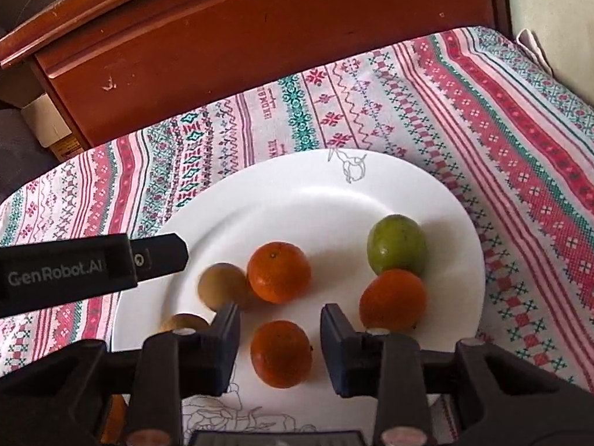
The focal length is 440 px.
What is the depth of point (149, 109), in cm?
40.1
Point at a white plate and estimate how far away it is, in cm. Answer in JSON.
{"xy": [311, 198], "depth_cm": 27.0}
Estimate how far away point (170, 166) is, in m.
0.36
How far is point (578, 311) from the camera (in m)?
0.16
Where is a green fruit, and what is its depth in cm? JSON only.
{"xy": [396, 244], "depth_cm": 19.2}
